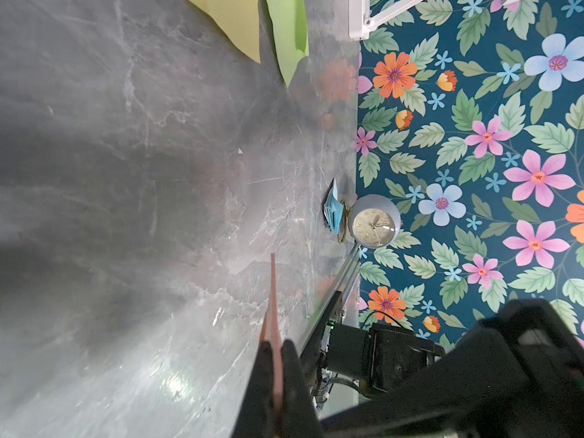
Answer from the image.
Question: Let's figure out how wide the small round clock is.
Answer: 86 millimeters.

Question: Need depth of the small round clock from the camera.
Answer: 497 millimeters.

